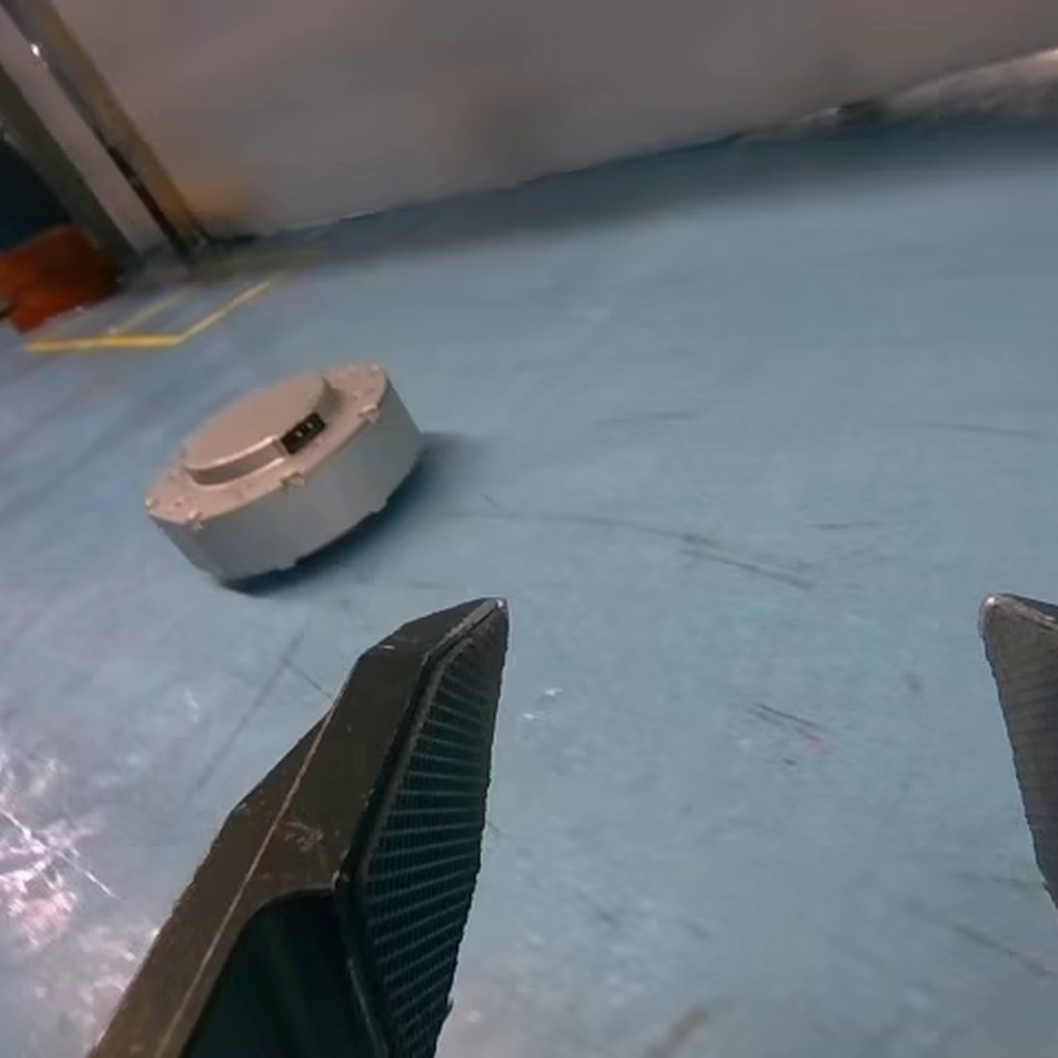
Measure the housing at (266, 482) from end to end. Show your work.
Real size ≈ 9.0 cm
Opposite edges: (172, 539), (401, 401)
Size in pixels = √((401 - 172)² + (539 - 401)²) = 267 px
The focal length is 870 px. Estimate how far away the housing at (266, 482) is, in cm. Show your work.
Distance = focal length × real size / size in pixels = 870 × 9.0 / 267 = 29.3 cm
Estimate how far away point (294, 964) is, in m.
0.06
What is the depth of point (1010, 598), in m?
0.10
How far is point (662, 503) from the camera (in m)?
0.26
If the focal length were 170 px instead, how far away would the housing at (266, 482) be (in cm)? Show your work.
Distance = focal length × real size / size in pixels = 170 × 9.0 / 267 = 5.7 cm
